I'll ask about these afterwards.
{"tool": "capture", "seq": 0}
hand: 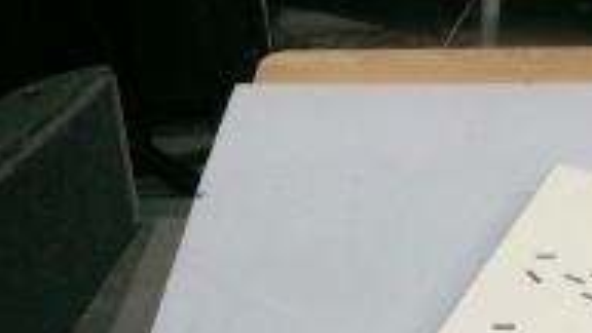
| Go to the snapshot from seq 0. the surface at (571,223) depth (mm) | 287 |
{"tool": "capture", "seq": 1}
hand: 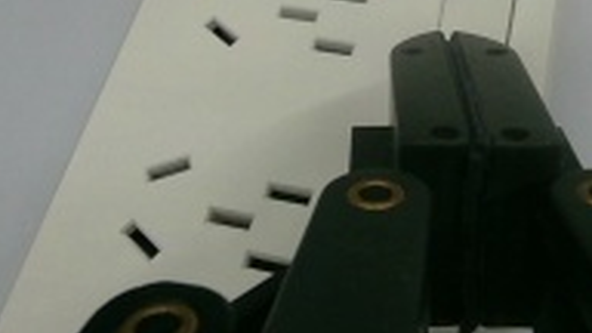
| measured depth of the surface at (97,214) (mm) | 129 |
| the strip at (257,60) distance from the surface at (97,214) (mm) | 42 |
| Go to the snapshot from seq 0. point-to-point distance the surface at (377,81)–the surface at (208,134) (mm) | 1199 |
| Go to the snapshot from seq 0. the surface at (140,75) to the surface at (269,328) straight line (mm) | 1333 |
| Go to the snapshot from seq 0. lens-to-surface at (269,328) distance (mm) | 288 |
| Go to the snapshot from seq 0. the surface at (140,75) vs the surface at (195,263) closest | surface at (195,263) |
